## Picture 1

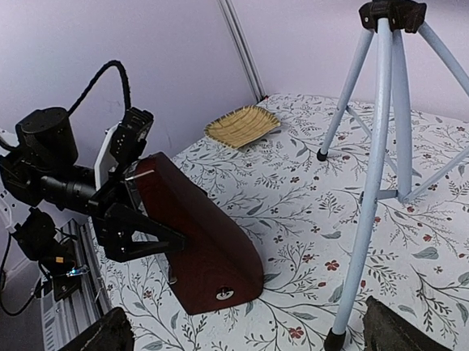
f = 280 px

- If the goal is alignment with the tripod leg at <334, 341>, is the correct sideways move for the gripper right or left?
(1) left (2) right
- 2
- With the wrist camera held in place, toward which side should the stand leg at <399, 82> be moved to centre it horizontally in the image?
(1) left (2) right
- 1
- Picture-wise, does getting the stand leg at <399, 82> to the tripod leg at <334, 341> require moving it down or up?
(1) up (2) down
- 2
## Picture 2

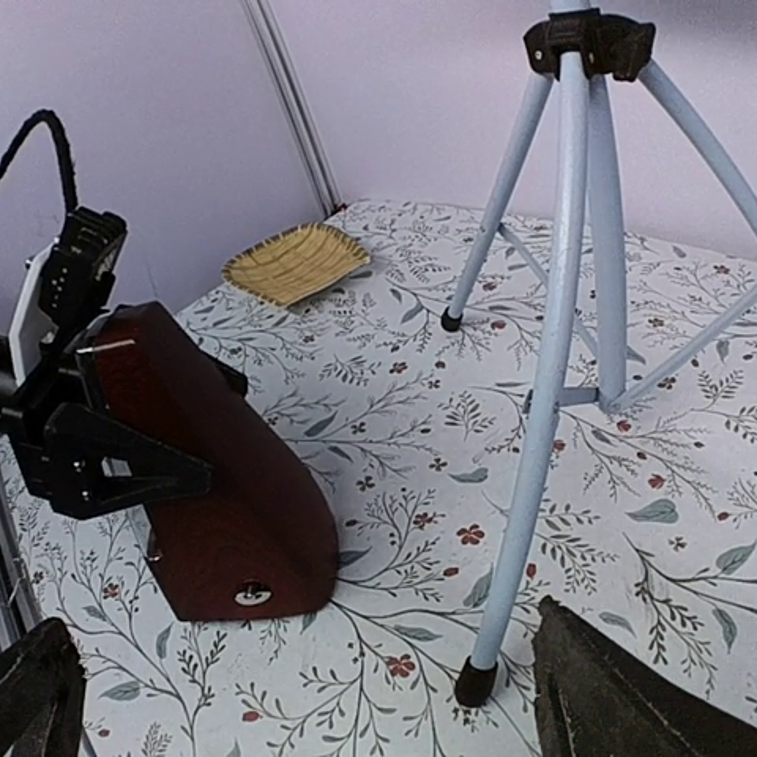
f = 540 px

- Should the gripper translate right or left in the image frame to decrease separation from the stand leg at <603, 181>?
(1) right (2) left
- 1
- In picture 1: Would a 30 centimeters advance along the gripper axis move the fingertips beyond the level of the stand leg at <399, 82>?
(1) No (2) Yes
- 2
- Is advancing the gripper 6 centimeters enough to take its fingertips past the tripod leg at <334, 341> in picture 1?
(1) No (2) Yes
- 1
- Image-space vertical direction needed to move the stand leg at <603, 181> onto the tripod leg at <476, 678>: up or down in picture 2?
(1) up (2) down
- 2
